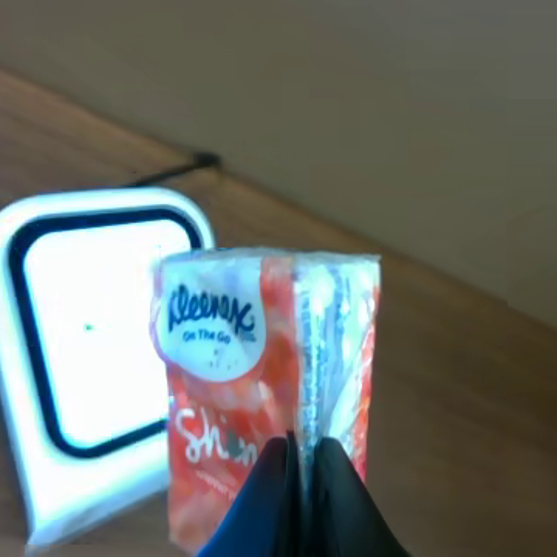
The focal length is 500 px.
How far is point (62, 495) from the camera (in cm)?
16.4
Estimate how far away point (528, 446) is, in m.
0.426
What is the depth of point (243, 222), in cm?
34.1
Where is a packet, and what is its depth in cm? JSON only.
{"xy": [263, 311], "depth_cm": 9.5}
